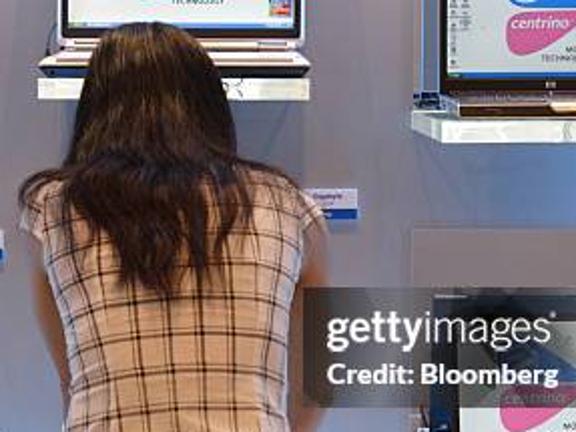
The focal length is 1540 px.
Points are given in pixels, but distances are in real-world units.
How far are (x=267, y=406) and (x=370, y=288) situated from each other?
1115mm

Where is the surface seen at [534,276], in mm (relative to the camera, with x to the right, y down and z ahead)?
(514, 126, 3247)

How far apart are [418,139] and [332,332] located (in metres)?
0.47

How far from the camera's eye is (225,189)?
2114 mm

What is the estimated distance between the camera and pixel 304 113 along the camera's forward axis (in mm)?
3203

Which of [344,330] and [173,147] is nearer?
[173,147]

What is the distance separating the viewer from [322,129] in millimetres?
3207

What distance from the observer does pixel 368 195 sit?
323cm

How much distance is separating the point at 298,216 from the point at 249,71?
671mm

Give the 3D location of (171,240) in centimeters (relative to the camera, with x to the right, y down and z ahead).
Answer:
(-16, 3, 206)

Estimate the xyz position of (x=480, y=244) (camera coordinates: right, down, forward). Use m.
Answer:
(0.40, 0.06, 3.24)

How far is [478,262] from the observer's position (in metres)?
3.24

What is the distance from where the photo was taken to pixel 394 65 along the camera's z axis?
3.20 m

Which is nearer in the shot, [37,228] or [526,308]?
[37,228]

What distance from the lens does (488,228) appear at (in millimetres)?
3253

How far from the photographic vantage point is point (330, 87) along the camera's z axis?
3192 millimetres

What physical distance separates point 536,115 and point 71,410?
3.61ft

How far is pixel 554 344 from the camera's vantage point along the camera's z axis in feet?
10.4

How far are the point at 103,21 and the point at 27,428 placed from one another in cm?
90

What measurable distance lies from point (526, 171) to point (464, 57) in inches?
14.2

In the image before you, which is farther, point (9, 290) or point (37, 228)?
point (9, 290)
